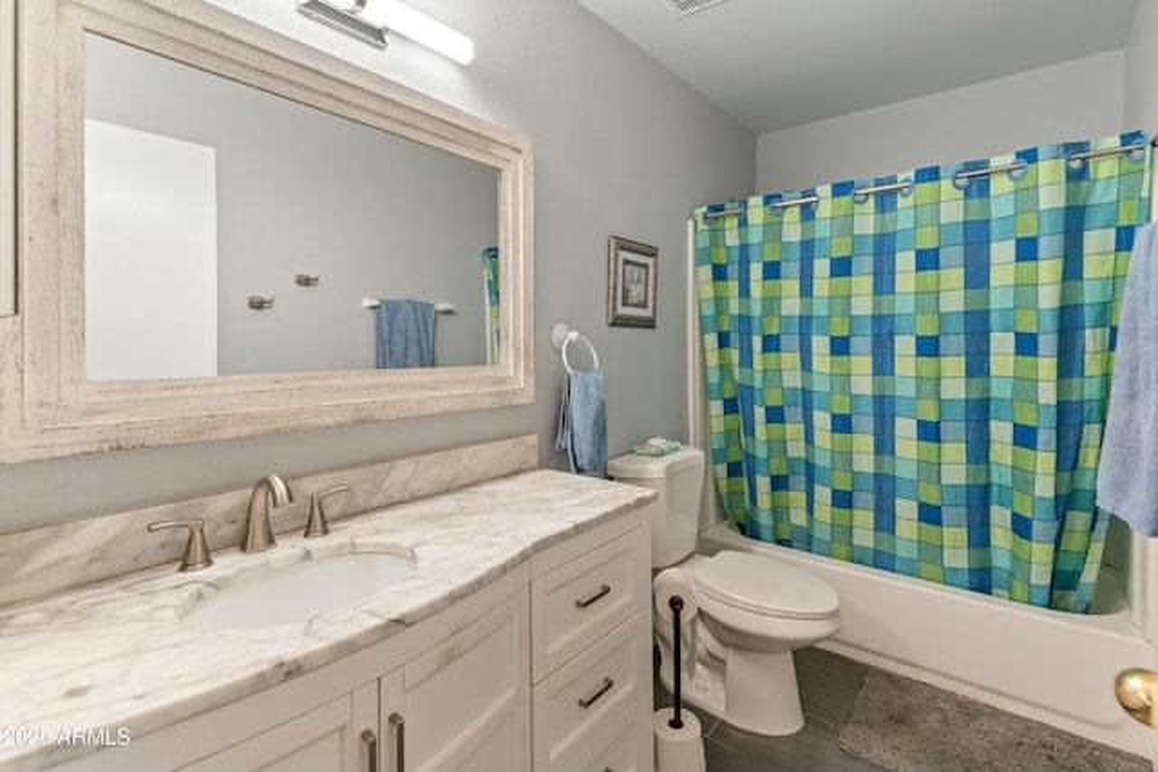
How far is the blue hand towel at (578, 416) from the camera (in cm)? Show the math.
Endpoints: (582, 370), (582, 474)
Actual size ≈ 33.6 cm
Size in the image = 474 − 370 = 104 px
Focal length ≈ 540 px
Depth = focal length × actual size ÷ size in the image = 540 × 33.6 ÷ 104 = 174.5 cm
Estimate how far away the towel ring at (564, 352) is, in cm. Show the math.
Endpoints: (572, 330), (572, 373)
Actual size ≈ 14.5 cm
Size in the image = 373 − 330 = 43 px
Depth = focal length × actual size ÷ size in the image = 540 × 14.5 ÷ 43 = 182.1 cm
